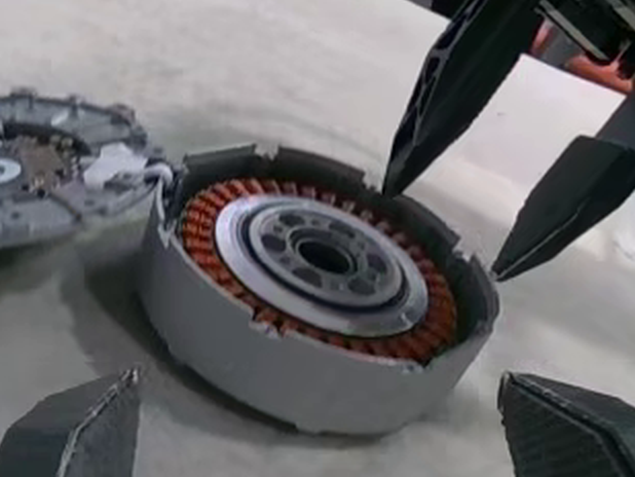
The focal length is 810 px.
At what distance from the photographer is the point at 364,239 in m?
0.225

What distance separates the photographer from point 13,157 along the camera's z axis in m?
0.215

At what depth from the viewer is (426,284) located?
0.723 feet

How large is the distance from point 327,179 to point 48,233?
89 mm

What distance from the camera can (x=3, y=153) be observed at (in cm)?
21.7

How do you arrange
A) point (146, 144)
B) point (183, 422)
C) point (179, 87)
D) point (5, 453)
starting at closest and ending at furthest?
1. point (5, 453)
2. point (183, 422)
3. point (146, 144)
4. point (179, 87)

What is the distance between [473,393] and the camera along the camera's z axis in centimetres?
22.2

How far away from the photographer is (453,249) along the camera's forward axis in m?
0.231

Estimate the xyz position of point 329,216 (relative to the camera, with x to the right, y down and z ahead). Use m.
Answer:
(0.003, -0.006, 0.228)

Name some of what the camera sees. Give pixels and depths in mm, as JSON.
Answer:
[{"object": "motor housing", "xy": [309, 305], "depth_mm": 192}]

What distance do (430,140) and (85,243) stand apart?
0.320ft

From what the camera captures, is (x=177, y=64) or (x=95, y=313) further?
(x=177, y=64)

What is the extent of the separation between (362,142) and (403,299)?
14.0 centimetres

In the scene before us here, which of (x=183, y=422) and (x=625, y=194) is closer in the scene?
(x=183, y=422)

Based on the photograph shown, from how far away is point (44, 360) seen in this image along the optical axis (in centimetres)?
17.4

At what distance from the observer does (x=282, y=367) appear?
176 mm

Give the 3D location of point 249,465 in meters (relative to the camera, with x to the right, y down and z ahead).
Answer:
(-0.014, 0.049, 0.170)

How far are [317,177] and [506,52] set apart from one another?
6.1cm
